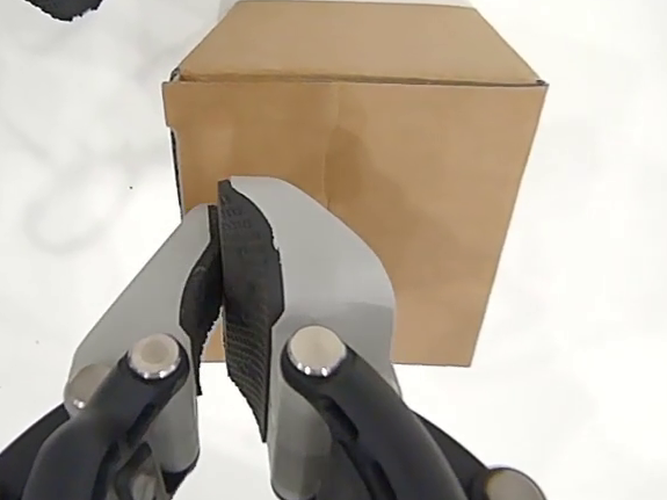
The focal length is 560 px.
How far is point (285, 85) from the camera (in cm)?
12.0
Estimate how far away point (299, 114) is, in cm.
12.2
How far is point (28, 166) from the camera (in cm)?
24.5
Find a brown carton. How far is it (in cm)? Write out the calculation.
Pixel: (400, 116)
Endpoints: (164, 110), (513, 207)
Apparent size = √((513 - 164)² + (207 - 110)²) = 362 px
Physical size ≈ 8.1 cm
Depth = focal length · physical size / apparent size = 560 · 8.1 / 362 = 12.5 cm
